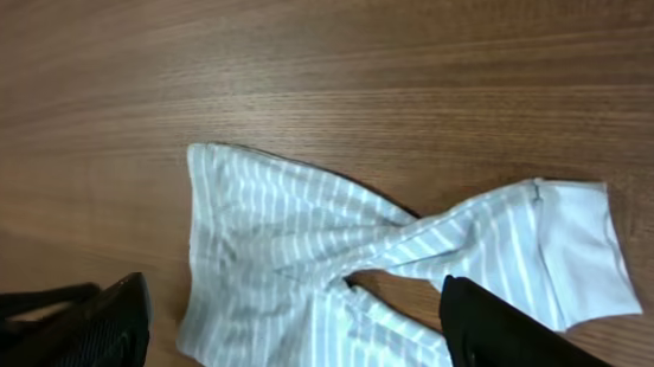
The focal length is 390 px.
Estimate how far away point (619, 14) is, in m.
0.186
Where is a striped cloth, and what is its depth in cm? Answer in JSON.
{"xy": [293, 229], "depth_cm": 28.0}
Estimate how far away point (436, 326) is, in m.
0.233
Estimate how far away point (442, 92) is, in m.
0.227
